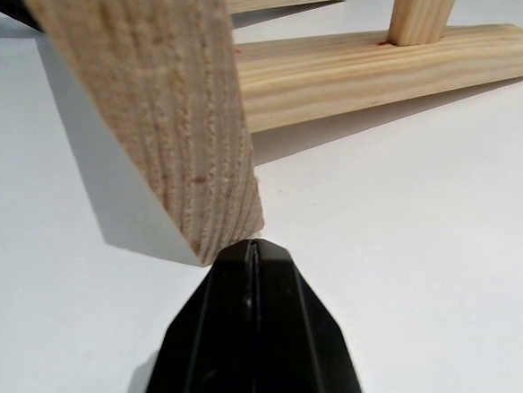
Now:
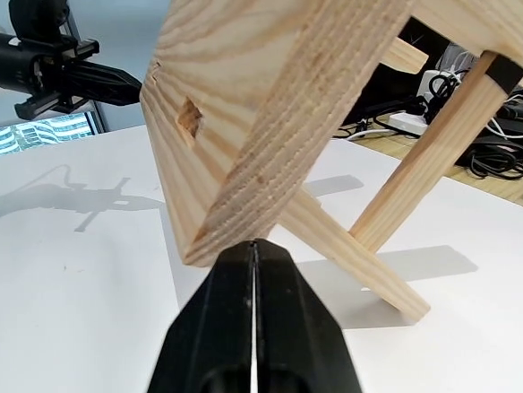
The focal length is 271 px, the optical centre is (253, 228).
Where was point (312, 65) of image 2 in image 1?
moved
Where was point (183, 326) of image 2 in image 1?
on the gripper
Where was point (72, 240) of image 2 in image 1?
out of view
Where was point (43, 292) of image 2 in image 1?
out of view
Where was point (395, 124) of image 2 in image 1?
out of view
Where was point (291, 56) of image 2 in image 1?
moved
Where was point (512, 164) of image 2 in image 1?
out of view
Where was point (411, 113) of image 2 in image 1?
out of view
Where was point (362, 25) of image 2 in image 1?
moved
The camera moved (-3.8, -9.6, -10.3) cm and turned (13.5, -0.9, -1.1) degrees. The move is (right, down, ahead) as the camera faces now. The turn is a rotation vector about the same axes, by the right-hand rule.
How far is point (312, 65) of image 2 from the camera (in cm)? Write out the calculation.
In image 1: it moved, so can't triangulate
Estimated depth: about 8.1 cm
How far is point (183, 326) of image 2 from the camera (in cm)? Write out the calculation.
In image 1: it moves with the camera, so can't triangulate
Estimated depth: about 6.4 cm
